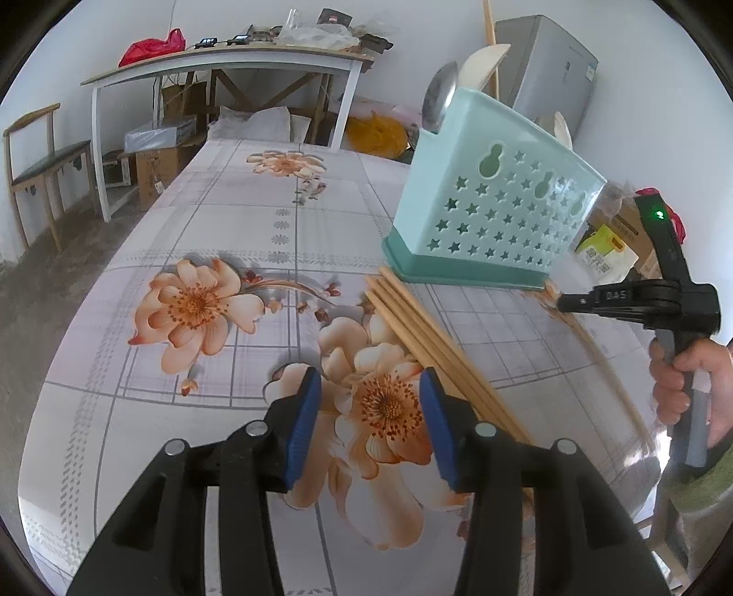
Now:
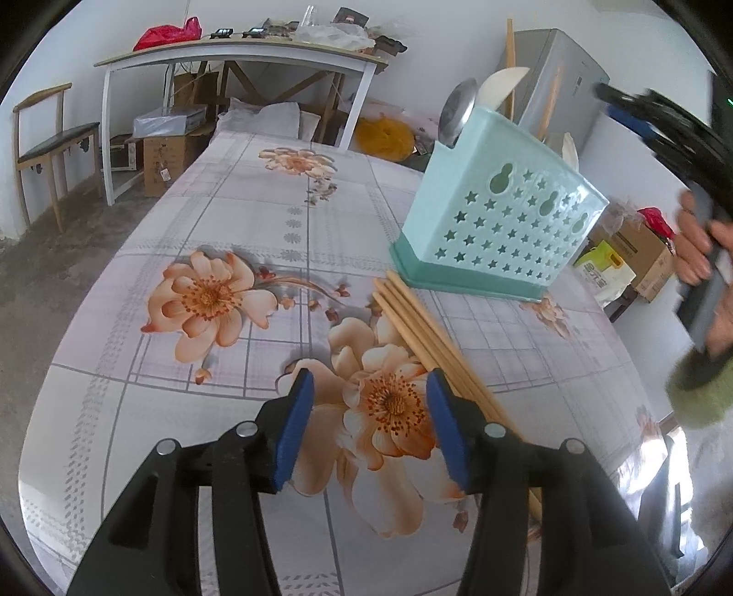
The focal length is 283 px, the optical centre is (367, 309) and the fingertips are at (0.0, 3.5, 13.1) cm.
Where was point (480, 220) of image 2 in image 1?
[473, 206]
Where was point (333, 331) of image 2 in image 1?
[322, 332]
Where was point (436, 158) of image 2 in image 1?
[422, 146]
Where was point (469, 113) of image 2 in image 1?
[451, 96]
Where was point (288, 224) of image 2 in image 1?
[276, 226]
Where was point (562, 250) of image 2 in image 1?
[562, 234]
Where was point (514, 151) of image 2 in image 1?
[502, 131]
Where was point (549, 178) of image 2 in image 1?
[541, 158]
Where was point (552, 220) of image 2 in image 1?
[549, 203]
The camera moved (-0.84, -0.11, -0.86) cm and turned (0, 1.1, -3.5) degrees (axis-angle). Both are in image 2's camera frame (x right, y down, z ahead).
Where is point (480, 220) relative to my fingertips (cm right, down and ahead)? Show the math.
In image 1: (473, 206)
Lens distortion: too large to triangulate
Estimated depth ~ 18.4 cm
Right of the camera ~ 8.1 cm
Down from the camera ~ -6.4 cm
Offset = (right, down, depth) - fingertips = (8.1, -6.4, 18.4) - (0.0, 3.5, 13.1) = (8.1, -9.9, 5.3) cm
Would closing now pinch that exact spot? no
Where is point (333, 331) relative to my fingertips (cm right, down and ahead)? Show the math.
In image 1: (322, 332)
Lens distortion: small
With the camera's turn undone = (322, 332) rotated by (0, -1.1, 3.5) degrees = (315, 329)
Disparity in x = 315 - 333 = -18 px
Pixels from centre = 315 - 367 = -52 px
Depth = (focal length * move right - pixels from centre * move ahead) / disparity = (283 * (-0.84) - (-52) * (-0.86)) / (-18) = (-237.72 - 44.72) / (-18) = -282.44 / (-18) = 15.7 cm
Right of the camera = (x - centre x) * depth / focal length = (333 - 367) * 15.7 / 283 = -1.9 cm
Down from the camera = (y - centre y) * depth / focal length = (331 - 309) * 15.7 / 283 = 1.2 cm
Offset = (right, down, depth) - fingertips = (-1.9, 1.2, 15.7) - (0.0, 3.5, 13.1) = (-1.9, -2.3, 2.6) cm
Would closing now pinch that exact spot? no
